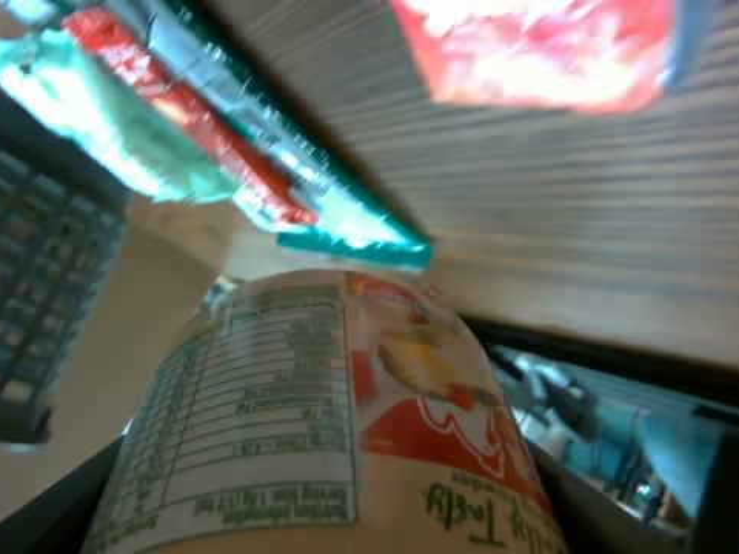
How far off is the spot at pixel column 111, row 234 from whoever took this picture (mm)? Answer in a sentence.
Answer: The spot at pixel column 111, row 234 sits 498 millimetres from the camera.
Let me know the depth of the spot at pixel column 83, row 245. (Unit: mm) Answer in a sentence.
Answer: The spot at pixel column 83, row 245 appears at a camera distance of 474 millimetres.
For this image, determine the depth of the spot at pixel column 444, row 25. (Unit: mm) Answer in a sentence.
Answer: The spot at pixel column 444, row 25 appears at a camera distance of 98 millimetres.
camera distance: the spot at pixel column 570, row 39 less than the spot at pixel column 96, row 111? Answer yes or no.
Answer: yes
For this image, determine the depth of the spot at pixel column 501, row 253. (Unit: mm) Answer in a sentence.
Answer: From where the picture was taken, the spot at pixel column 501, row 253 is about 263 millimetres away.
